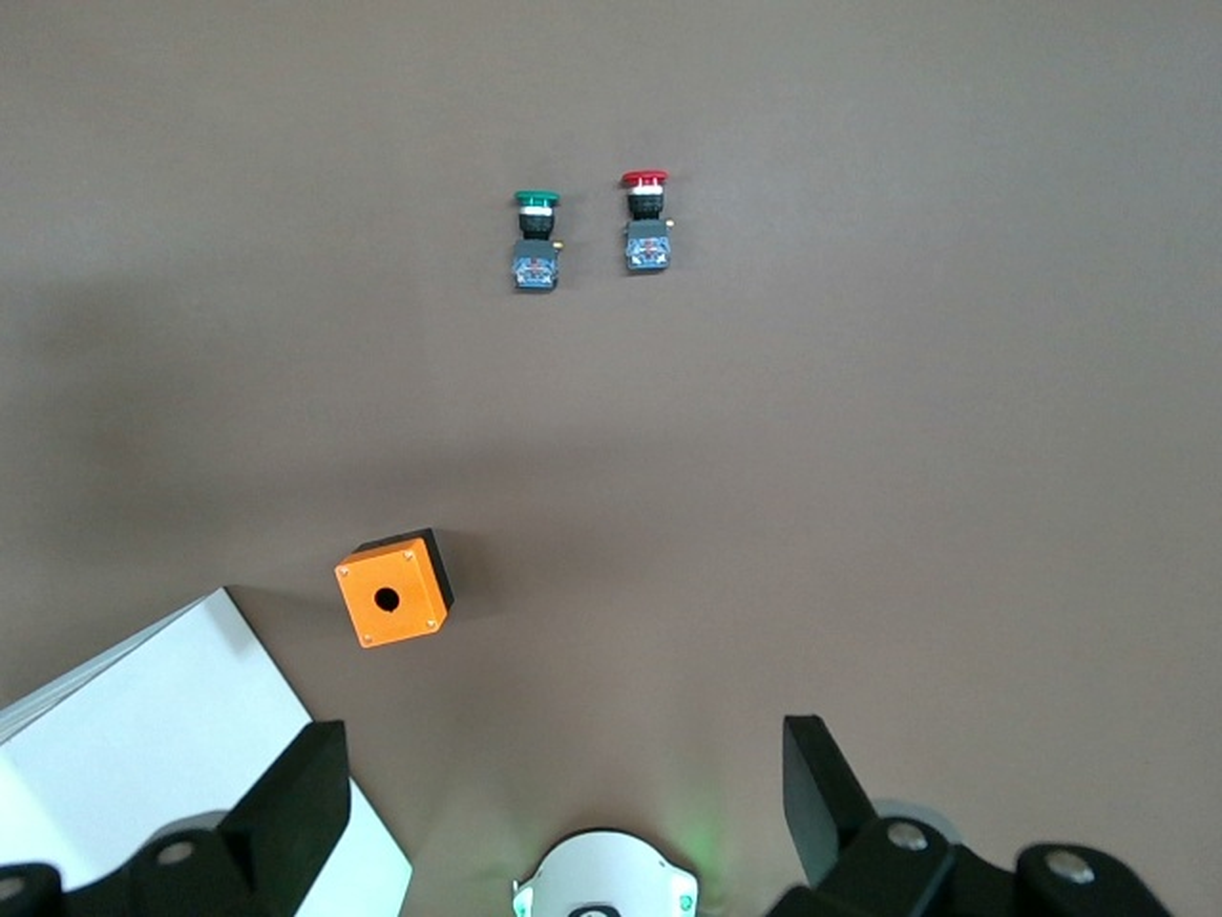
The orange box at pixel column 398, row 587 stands 6 cm high.
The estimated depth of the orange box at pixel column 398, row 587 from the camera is 63 cm.
